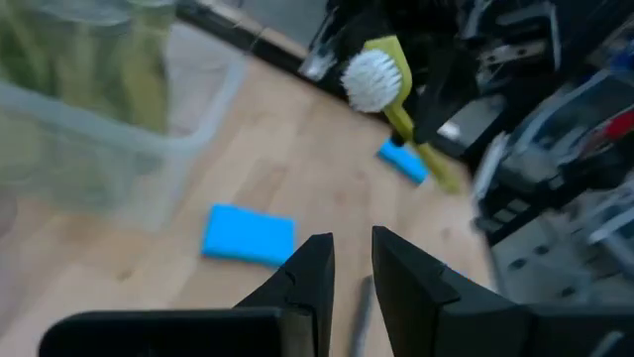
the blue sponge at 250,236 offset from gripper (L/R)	Left by 9.0 cm.
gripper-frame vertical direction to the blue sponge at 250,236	Down.
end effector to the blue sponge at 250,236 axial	22.3 cm.
